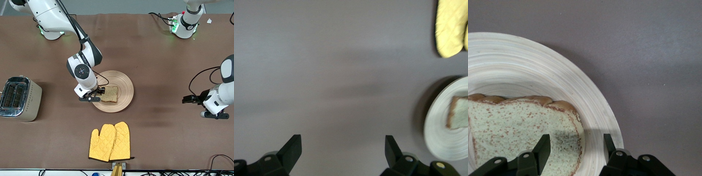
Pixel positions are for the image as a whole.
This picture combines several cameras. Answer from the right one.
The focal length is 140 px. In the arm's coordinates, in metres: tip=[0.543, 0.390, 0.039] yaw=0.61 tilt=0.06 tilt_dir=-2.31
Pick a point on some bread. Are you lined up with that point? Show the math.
Bread: at (516, 128)
Spot straight below the gripper: (576, 140)
Gap right in the picture ≈ -0.069 m
Gap up in the picture ≈ 0.014 m
Picture right, in the arm's axes = (cos(yaw), sin(yaw)) = (cos(0.61), sin(0.61)) = (0.820, 0.573)
Picture up, in the arm's axes = (-sin(yaw), cos(yaw)) = (-0.573, 0.820)
Move = gap right × picture right + gap up × picture up = -0.069 × (0.820, 0.573) + 0.014 × (-0.573, 0.820) = (-0.065, -0.028) m
Goal = tip + move = (0.543, 0.390) + (-0.065, -0.028) = (0.478, 0.362) m
Length of the move = √((-0.065)² + (-0.028)²) = 0.071 m
Lined up (within 0.02 m)? 0.071 ≥ 0.02, so no
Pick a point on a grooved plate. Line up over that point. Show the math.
Grooved plate: at (560, 81)
Spot straight below the gripper: (576, 140)
Gap right in the picture ≈ -0.016 m
Gap up in the picture ≈ 0.068 m
Picture right, in the arm's axes = (cos(yaw), sin(yaw)) = (cos(0.61), sin(0.61)) = (0.820, 0.573)
Picture up, in the arm's axes = (-sin(yaw), cos(yaw)) = (-0.573, 0.820)
Move = gap right × picture right + gap up × picture up = -0.016 × (0.820, 0.573) + 0.068 × (-0.573, 0.820) = (-0.052, 0.047) m
Goal = tip + move = (0.543, 0.390) + (-0.052, 0.047) = (0.491, 0.437) m
Length of the move = √((-0.052)² + 0.047²) = 0.070 m
Already lined up (within 0.02 m)? 0.070 ≥ 0.02, so no
